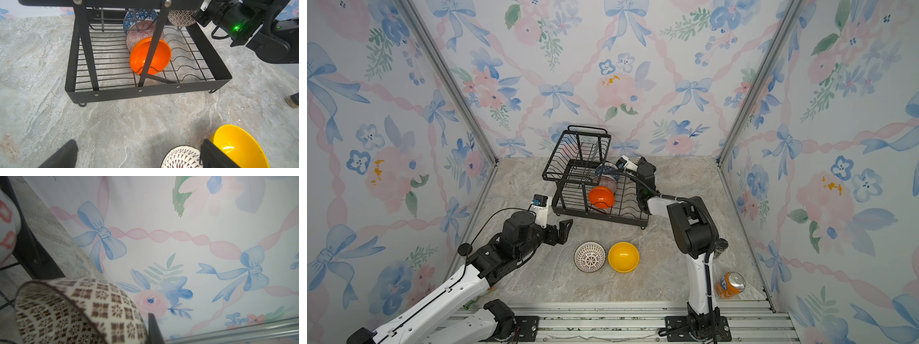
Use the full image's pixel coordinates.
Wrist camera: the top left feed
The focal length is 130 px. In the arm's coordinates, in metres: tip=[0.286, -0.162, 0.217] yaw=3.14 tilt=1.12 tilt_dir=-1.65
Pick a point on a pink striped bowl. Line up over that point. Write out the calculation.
Pink striped bowl: pixel (141, 33)
Spot straight below the gripper: (123, 165)
Gap right in the image ≈ 0.029 m
Gap up in the image ≈ 0.282 m
Image right, in the arm's axes = (cos(yaw), sin(yaw)) = (cos(3.14), sin(3.14)) = (-1.000, 0.002)
Image up, in the arm's axes = (-sin(yaw), cos(yaw)) = (-0.002, -1.000)
Move = gap right × image right + gap up × image up = 0.029 × (-1.000, 0.002) + 0.282 × (-0.002, -1.000) = (-0.030, -0.282) m
New position = tip + move = (0.286, -0.162) + (-0.030, -0.282) = (0.256, -0.444) m
Length of the move = √((-0.030)² + (-0.282)²) = 0.284 m
Already lined up (within 0.02 m)? 0.284 ≥ 0.02, so no
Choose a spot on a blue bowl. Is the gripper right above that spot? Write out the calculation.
Blue bowl: pixel (137, 15)
Spot straight below the gripper: (123, 165)
Gap right in the image ≈ 0.015 m
Gap up in the image ≈ 0.331 m
Image right, in the arm's axes = (cos(yaw), sin(yaw)) = (cos(3.14), sin(3.14)) = (-1.000, 0.002)
Image up, in the arm's axes = (-sin(yaw), cos(yaw)) = (-0.002, -1.000)
Move = gap right × image right + gap up × image up = 0.015 × (-1.000, 0.002) + 0.331 × (-0.002, -1.000) = (-0.016, -0.331) m
New position = tip + move = (0.286, -0.162) + (-0.016, -0.331) = (0.270, -0.493) m
Length of the move = √((-0.016)² + (-0.331)²) = 0.331 m
Lined up (within 0.02 m)? 0.331 ≥ 0.02, so no
